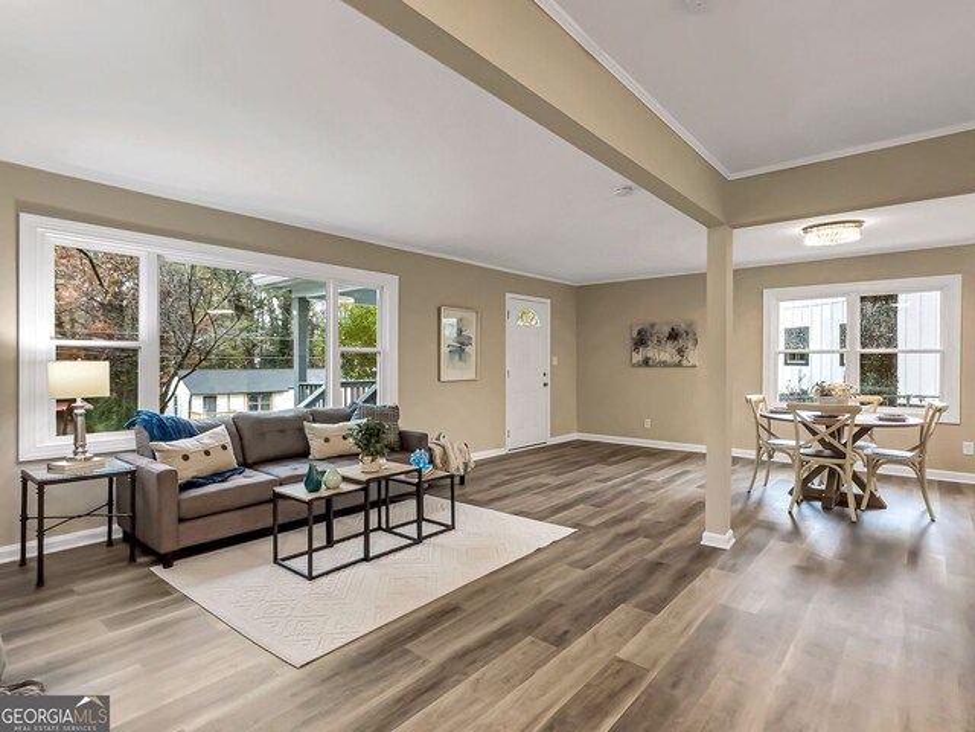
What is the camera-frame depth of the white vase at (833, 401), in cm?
487.1
